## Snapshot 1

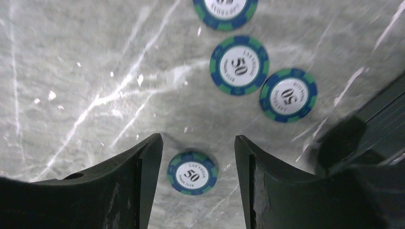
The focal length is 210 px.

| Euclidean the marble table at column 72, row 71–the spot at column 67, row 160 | 8cm. |
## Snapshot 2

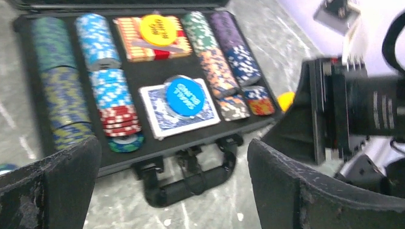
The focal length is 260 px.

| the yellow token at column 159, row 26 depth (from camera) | 34cm. |
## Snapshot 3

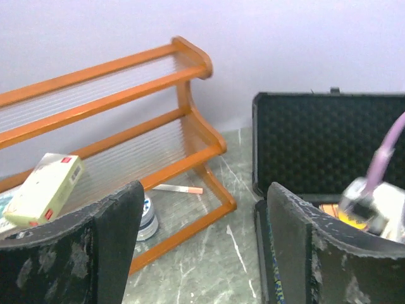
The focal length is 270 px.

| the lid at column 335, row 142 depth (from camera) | 55cm. |
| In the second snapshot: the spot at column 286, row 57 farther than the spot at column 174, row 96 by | 25cm. |
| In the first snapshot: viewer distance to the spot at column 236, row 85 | 15cm. |
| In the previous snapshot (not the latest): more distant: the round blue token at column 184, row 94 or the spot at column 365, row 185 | The spot at column 365, row 185. |
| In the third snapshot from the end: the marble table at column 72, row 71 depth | 14cm. |
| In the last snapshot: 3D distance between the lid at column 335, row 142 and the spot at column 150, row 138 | 37cm. |
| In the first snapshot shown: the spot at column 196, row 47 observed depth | 14cm. |
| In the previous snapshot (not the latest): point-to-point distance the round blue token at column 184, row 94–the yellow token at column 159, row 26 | 10cm. |
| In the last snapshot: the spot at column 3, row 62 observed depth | 51cm. |
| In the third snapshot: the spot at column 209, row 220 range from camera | 53cm. |
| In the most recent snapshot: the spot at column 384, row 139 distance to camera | 54cm. |
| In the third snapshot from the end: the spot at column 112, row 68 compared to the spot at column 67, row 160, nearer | The spot at column 112, row 68. |
